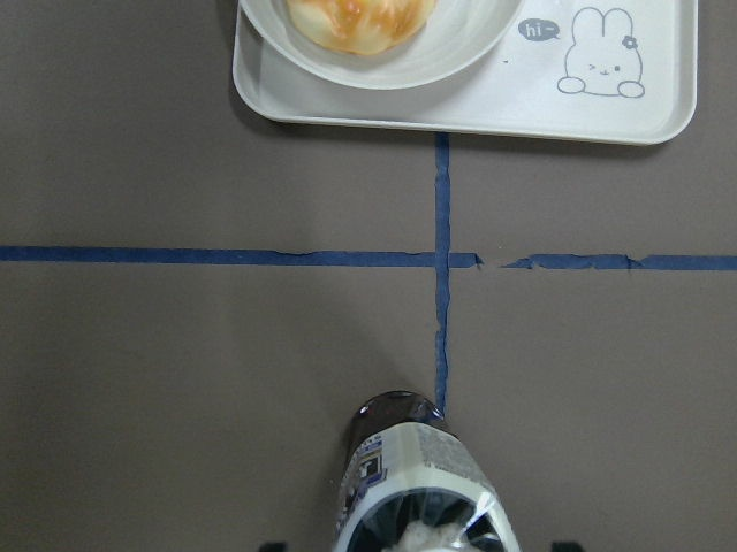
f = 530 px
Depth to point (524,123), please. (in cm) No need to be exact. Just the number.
36
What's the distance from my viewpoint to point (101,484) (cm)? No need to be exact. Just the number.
35
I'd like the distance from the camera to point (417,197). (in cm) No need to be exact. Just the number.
36
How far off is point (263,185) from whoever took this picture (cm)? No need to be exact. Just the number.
36
